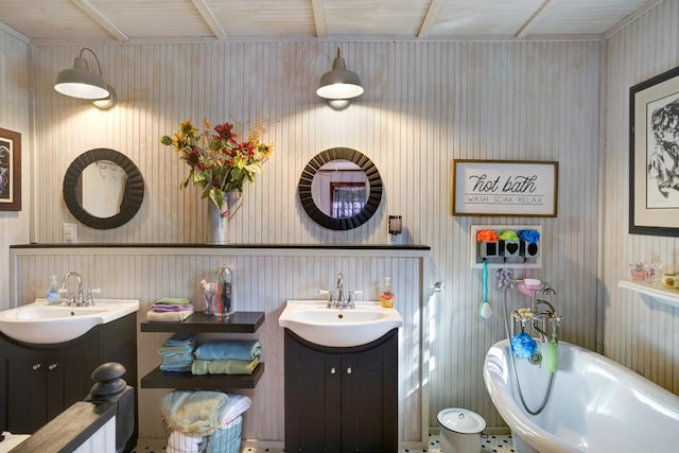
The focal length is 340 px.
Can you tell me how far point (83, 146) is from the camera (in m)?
2.51

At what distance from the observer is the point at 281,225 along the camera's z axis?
8.13 ft

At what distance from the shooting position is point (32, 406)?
6.56 feet

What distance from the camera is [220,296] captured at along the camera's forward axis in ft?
7.14

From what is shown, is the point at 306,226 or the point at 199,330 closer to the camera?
the point at 199,330

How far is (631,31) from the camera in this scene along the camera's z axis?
7.22 feet

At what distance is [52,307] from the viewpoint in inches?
87.2

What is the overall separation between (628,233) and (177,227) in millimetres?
3043

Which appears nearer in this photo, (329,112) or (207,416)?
(207,416)

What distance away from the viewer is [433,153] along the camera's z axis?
245 cm

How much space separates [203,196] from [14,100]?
1520 mm

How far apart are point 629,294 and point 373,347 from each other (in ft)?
5.54

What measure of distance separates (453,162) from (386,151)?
1.57 ft

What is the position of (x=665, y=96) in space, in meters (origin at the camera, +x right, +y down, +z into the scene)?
(1.84, -0.74, 1.94)

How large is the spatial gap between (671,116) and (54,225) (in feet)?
13.2

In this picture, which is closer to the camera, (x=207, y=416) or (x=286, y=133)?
(x=207, y=416)

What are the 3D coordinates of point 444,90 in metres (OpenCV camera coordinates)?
(0.75, -0.97, 2.45)

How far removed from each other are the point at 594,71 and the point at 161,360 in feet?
11.6

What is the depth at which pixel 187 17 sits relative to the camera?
222cm

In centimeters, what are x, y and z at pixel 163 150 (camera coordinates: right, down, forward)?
(-128, -56, 249)

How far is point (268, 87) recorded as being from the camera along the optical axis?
247 cm
